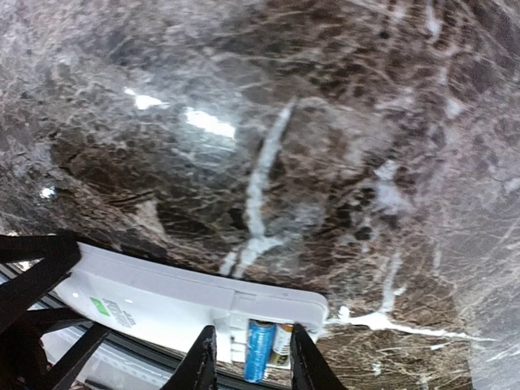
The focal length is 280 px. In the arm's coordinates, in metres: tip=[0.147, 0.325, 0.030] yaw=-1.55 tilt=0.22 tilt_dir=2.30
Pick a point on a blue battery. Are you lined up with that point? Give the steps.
Blue battery: at (261, 336)
Spot straight below the gripper: (255, 327)
Error right in the picture ≈ 0.002 m
Error up in the picture ≈ -0.005 m
Picture right, in the arm's axes = (cos(yaw), sin(yaw)) = (cos(-1.55), sin(-1.55)) = (0.021, -1.000)
Picture up, in the arm's axes = (-sin(yaw), cos(yaw)) = (1.000, 0.021)
Move = error right × picture right + error up × picture up = 0.002 × (0.021, -1.000) + (-0.005) × (1.000, 0.021) = (-0.005, -0.002) m
Goal = tip + move = (0.147, 0.325) + (-0.005, -0.002) = (0.142, 0.323) m
Length of the move = √((-0.005)² + (-0.002)²) = 0.005 m
Lined up (within 0.02 m)? 0.005 < 0.02, so yes
